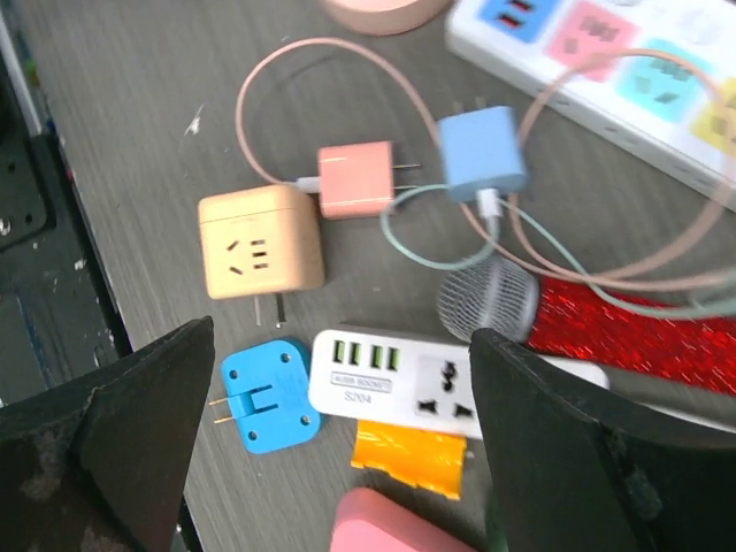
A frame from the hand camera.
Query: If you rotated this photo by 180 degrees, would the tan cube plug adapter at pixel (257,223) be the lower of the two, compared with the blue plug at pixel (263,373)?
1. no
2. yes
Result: 2
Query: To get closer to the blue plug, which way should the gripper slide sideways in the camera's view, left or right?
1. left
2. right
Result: 1
